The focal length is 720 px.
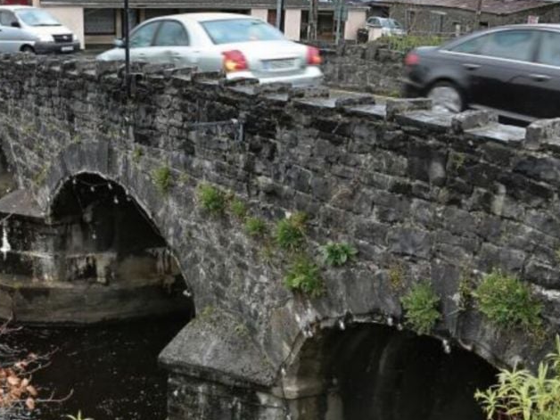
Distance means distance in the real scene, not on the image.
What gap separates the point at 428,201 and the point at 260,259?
255 cm

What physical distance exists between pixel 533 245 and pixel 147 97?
5.42 m

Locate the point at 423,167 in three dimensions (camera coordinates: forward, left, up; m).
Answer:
(5.56, -1.10, 0.33)

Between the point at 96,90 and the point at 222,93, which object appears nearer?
the point at 222,93

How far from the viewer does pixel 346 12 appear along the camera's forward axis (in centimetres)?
2718

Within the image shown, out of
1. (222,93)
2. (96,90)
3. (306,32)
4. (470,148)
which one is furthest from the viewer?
(306,32)

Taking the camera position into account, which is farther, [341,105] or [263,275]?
[263,275]

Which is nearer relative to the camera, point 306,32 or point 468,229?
point 468,229

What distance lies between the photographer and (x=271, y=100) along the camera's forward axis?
22.5ft

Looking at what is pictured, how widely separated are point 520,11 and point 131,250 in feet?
76.1

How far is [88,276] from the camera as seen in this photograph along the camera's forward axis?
1356 cm

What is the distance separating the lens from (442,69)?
335 inches

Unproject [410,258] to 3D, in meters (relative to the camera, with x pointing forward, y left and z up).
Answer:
(5.84, -1.06, -0.39)

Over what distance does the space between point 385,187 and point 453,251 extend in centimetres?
80

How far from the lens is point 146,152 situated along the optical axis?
9215 millimetres

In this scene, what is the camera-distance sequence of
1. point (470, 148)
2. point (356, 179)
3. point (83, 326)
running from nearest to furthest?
point (470, 148)
point (356, 179)
point (83, 326)

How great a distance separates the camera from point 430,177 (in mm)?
5538

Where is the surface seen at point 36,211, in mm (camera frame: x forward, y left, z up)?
(13085, 4498, -33)

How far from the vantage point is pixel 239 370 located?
7812mm

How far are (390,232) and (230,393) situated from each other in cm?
316

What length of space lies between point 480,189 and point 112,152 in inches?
241

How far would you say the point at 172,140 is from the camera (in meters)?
8.63

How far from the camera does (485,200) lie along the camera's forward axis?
5.21 meters
